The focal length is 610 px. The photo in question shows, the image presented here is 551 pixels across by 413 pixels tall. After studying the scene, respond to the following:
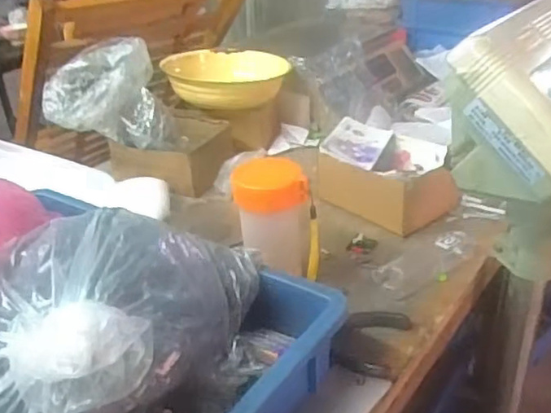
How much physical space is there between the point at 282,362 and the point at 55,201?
37.3 cm

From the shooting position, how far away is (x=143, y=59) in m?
0.84

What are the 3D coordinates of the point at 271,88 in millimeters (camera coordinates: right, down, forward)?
(-6, -186, 961)

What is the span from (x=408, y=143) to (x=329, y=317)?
39.7 centimetres

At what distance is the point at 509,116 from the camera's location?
0.45 meters

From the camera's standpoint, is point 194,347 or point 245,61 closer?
point 194,347

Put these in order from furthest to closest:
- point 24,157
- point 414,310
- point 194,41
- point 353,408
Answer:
point 194,41
point 24,157
point 414,310
point 353,408

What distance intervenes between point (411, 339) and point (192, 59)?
0.60 m

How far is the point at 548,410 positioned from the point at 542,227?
32.52 inches

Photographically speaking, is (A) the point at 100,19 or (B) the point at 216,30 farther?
(B) the point at 216,30

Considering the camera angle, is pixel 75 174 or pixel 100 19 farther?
pixel 100 19

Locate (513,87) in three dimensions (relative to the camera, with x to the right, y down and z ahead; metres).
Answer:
(0.174, -0.087, 0.445)

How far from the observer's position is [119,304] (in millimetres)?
412

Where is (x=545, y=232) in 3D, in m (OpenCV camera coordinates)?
(0.261, 0.025, 0.588)

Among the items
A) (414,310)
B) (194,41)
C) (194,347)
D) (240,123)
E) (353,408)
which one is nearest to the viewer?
(194,347)

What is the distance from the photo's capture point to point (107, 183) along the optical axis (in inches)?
31.02

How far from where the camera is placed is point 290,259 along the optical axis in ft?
2.09

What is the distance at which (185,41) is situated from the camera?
1.26 meters

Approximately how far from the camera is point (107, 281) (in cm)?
42.9

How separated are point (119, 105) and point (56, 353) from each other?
1.712ft

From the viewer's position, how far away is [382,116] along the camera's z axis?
3.194ft

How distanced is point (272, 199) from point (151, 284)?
0.630 ft

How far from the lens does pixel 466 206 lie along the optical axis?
0.78 m
